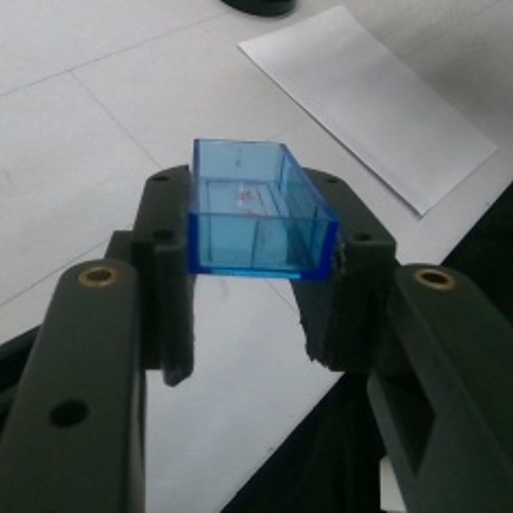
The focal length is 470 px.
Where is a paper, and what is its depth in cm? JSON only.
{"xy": [338, 72], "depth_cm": 30.1}
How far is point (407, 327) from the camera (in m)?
0.07
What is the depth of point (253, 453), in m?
0.17
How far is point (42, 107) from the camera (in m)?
0.23
